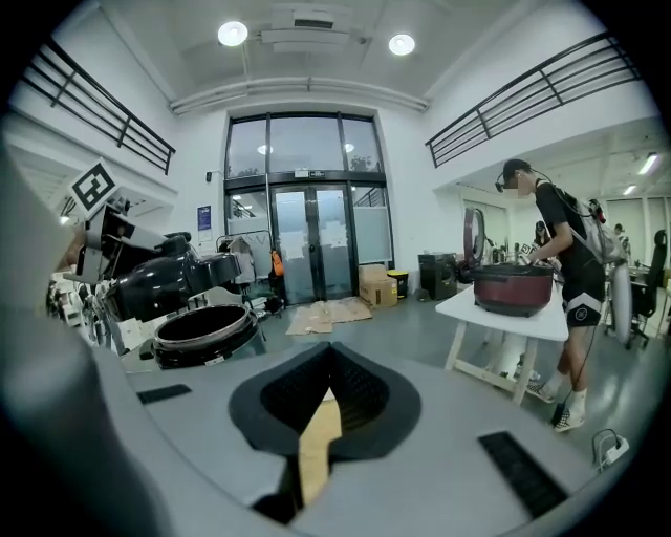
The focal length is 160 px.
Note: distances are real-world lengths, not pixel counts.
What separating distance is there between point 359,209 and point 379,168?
121.7 cm

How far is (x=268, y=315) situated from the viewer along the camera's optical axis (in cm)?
270.0

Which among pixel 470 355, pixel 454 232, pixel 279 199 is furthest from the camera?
pixel 454 232

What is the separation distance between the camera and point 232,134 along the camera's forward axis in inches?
104.54

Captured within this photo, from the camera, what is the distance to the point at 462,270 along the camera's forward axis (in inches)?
99.21

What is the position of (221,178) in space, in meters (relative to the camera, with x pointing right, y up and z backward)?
(-2.250, 1.732, -2.559)

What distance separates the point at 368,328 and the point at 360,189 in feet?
9.479

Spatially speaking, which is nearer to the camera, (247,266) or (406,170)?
(247,266)

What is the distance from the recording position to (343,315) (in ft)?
8.224

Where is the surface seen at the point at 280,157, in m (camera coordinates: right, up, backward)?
(-1.142, 2.298, -2.924)

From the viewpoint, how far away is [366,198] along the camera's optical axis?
3.396 m

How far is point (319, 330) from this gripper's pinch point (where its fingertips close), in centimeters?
212.7

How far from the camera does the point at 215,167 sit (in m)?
2.381

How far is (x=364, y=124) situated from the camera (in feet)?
10.663

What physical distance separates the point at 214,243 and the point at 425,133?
5677 mm

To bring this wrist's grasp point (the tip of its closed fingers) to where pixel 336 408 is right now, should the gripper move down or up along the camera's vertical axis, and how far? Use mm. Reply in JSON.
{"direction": "down", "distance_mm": 260}

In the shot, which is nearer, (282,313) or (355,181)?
(282,313)

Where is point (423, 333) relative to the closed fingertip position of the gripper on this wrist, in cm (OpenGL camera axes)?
(109.7, -78.0, -159.0)

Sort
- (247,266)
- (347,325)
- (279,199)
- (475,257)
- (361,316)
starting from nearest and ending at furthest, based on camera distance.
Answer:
(475,257)
(347,325)
(361,316)
(247,266)
(279,199)

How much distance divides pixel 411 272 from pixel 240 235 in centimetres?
346.2

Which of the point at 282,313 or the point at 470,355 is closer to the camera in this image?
the point at 470,355

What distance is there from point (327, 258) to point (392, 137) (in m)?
3.260

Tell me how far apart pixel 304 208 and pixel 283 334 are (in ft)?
7.729

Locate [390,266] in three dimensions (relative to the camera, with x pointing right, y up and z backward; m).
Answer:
(1.340, -0.048, -3.610)

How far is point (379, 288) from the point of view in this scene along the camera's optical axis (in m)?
2.572

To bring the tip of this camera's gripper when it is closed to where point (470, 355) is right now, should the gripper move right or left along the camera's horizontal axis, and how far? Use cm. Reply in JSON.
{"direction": "right", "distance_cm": 131.9}

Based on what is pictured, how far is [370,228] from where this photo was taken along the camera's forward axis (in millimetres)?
3424
